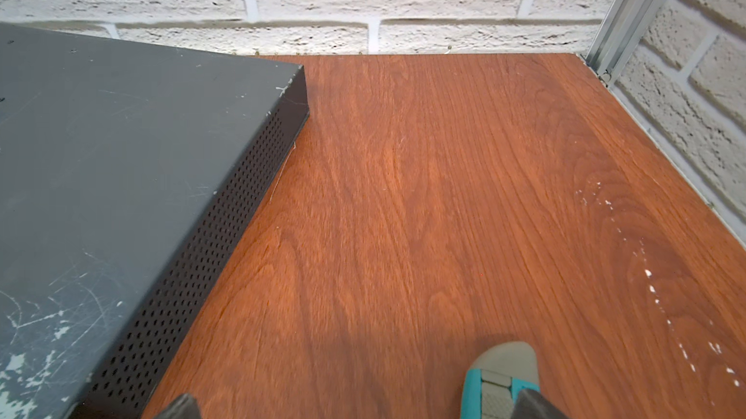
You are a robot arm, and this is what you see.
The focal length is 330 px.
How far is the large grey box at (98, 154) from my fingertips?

approx. 0.215 m

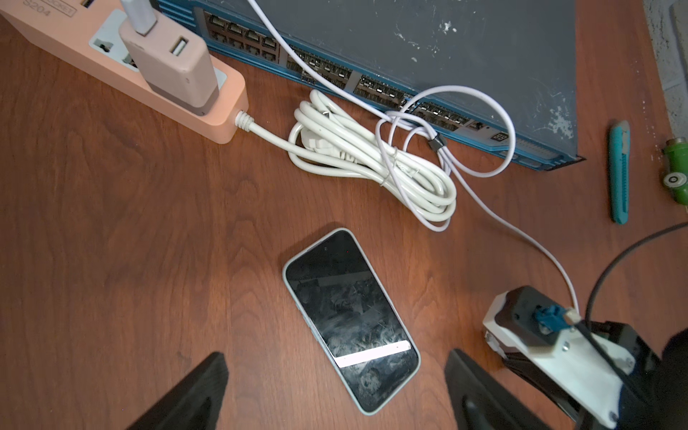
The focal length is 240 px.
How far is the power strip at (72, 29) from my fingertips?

approx. 0.257 m

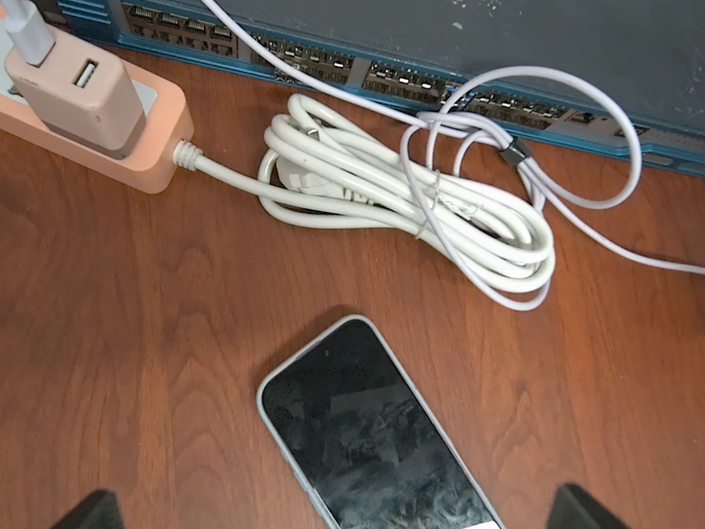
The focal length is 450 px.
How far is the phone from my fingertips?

approx. 0.156 m

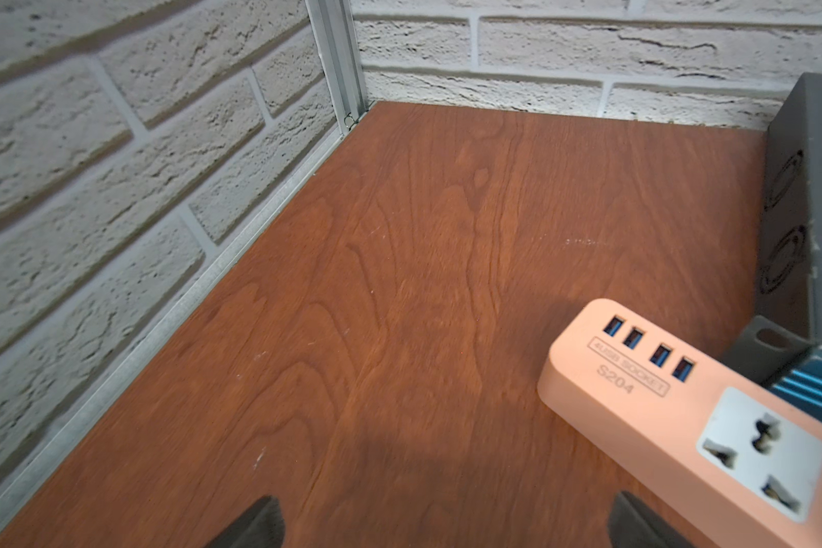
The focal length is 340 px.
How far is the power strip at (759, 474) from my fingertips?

approx. 0.109 m

